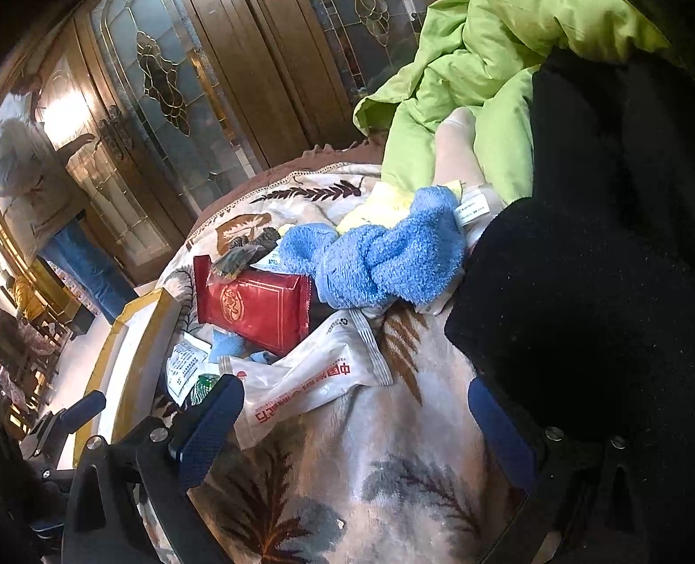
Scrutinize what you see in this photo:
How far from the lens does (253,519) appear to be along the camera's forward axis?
0.454 feet

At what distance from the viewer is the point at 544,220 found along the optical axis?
5.57 inches

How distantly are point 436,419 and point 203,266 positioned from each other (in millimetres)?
277

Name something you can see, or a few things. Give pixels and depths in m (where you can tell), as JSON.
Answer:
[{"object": "white plastic bag", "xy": [303, 378], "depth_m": 0.176}, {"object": "black garment", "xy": [590, 259]}, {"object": "blue towel", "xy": [383, 259], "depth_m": 0.163}]

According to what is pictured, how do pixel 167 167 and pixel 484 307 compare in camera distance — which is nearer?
pixel 484 307

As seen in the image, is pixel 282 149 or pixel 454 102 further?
pixel 282 149

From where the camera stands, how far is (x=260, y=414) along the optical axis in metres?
0.166

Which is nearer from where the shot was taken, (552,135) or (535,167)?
(552,135)

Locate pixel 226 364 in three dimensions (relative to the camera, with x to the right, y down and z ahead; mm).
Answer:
(-95, 63, 191)

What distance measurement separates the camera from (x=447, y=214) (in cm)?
17.4

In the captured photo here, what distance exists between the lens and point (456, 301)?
187 millimetres

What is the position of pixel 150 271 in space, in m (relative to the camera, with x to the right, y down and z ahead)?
(-1.349, -0.095, 1.509)

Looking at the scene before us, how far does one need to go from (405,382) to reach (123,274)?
7.365 feet

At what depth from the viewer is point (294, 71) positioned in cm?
70.8

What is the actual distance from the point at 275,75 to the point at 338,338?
959 mm

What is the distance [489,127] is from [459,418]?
0.278 meters

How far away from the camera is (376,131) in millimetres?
475

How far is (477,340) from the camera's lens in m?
0.159
